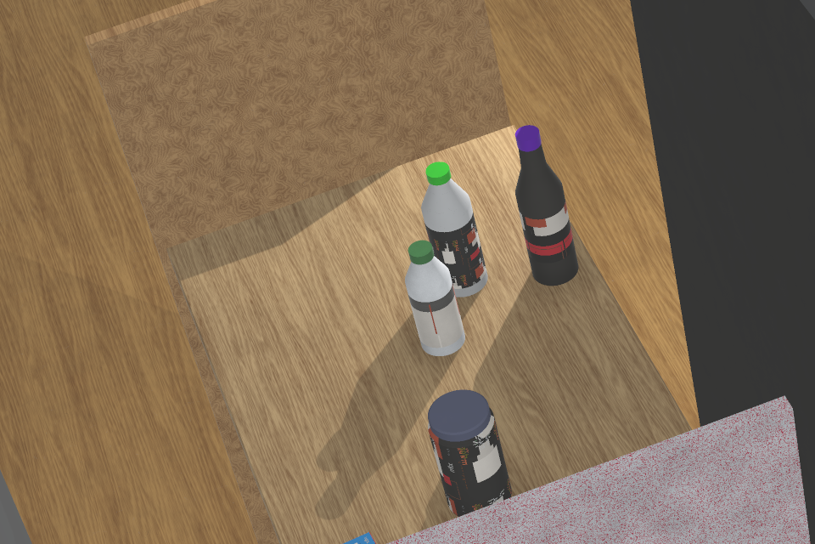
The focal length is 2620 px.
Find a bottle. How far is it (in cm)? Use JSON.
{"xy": [543, 213], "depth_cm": 326.3}
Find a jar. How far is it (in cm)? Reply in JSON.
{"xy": [468, 451], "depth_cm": 299.2}
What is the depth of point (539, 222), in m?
3.273
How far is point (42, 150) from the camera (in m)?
5.290
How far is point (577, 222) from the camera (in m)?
4.829
